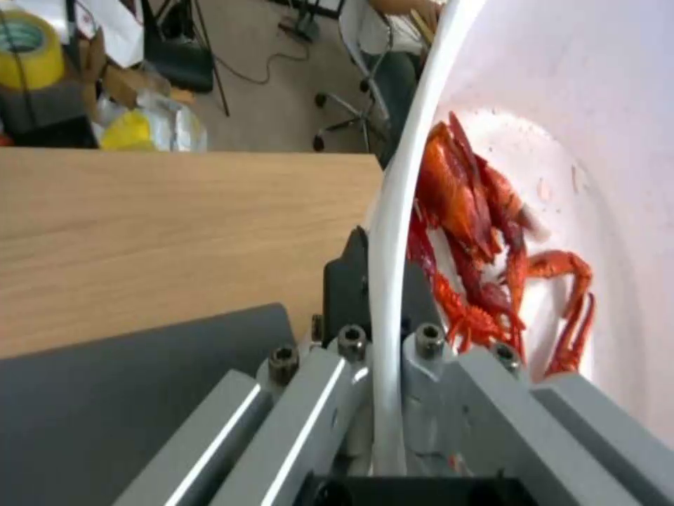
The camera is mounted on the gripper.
Behind the spot at x=585, y=123, at a greater camera distance, sits the spot at x=343, y=195, by 0.505m.
The camera's distance to the spot at x=36, y=446 comes out to 0.334m.
The spot at x=166, y=342 and the spot at x=52, y=468 differ in depth, and the closer of them is the spot at x=52, y=468.
The distance from the camera to the spot at x=576, y=77 is 0.200m.
Judging by eye, the spot at x=614, y=156 is 0.211m from the camera.
Between the spot at x=166, y=342 and the spot at x=52, y=468, the distance is 0.140m.
